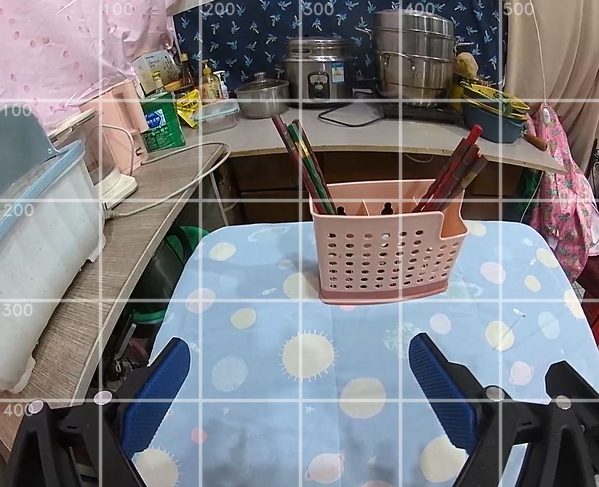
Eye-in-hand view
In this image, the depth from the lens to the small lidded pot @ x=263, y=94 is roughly 81.6 cm.
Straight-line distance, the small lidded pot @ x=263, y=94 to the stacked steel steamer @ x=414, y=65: 48.8 cm.
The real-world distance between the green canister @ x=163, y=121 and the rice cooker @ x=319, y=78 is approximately 50.7 cm.
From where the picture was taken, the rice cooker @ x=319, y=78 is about 80.1 cm away.
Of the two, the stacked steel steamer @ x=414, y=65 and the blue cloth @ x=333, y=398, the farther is the stacked steel steamer.
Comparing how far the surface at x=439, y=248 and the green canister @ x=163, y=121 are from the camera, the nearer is the surface at x=439, y=248.
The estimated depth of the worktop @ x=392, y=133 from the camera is 69.8 cm.
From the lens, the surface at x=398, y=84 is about 72.8 cm away.
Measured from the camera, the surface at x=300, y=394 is 27.5 cm away.
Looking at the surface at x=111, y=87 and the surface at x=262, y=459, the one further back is the surface at x=111, y=87.
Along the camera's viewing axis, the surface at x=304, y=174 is 28.5 cm out.
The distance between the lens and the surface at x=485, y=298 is 33.0 cm.
